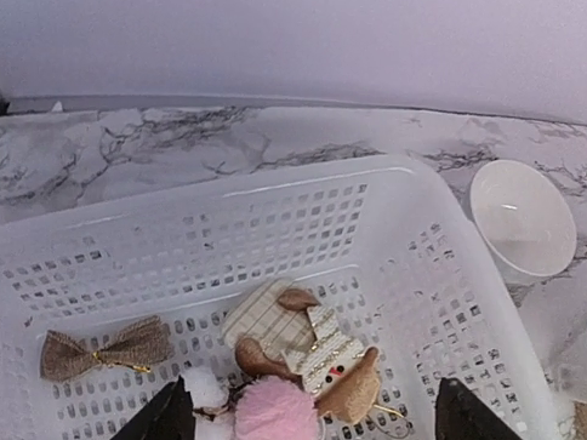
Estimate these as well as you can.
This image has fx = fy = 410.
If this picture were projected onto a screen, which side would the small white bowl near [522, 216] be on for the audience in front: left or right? right
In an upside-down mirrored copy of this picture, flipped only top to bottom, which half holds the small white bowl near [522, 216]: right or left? right
